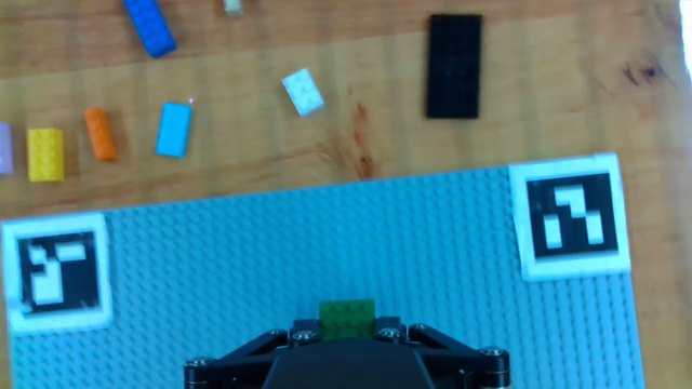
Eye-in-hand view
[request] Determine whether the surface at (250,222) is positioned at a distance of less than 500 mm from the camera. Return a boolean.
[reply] true
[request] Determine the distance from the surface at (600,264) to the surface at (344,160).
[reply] 163 mm
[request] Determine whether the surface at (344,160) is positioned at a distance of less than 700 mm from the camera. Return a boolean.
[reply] true
